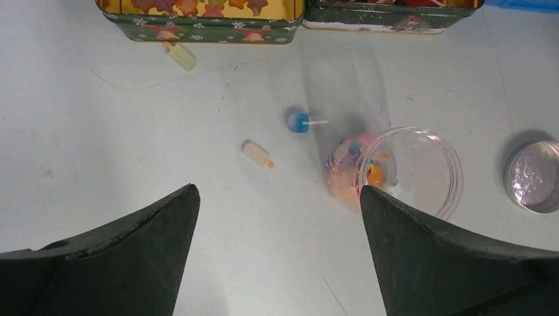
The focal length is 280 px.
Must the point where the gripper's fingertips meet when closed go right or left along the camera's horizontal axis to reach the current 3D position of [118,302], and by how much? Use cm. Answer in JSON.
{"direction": "left", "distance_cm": 4.3}

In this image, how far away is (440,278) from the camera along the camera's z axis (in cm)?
7.5

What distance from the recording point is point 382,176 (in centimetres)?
30.4

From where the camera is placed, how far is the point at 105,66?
0.897 feet

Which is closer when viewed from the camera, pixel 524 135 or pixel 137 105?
pixel 137 105

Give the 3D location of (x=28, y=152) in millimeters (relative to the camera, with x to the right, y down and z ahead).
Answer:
(-240, -6, 266)

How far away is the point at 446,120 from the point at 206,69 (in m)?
0.271

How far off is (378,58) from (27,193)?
37.9cm

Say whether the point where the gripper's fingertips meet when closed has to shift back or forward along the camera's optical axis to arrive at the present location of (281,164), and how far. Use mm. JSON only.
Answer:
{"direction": "forward", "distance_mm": 149}

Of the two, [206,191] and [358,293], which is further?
[358,293]

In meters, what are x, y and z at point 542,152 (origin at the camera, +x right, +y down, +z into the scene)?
(0.312, -0.008, 0.335)

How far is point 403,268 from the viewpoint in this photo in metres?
0.097

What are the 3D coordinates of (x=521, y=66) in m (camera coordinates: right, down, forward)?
(0.285, -0.109, 0.333)

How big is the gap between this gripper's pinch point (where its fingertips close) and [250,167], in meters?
0.148

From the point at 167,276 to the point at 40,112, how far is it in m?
0.259

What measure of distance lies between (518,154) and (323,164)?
23.7 cm

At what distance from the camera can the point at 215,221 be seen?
291 millimetres

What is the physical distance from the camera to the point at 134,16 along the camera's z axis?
228 millimetres

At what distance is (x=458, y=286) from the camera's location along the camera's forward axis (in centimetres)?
6.7

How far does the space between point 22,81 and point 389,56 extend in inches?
14.50

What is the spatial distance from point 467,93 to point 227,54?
27.4 cm

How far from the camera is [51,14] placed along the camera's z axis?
0.266m

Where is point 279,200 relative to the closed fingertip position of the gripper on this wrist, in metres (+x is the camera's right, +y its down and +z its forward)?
(0.001, 0.026, 0.150)

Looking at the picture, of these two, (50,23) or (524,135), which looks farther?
(524,135)

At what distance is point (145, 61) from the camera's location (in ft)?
0.912
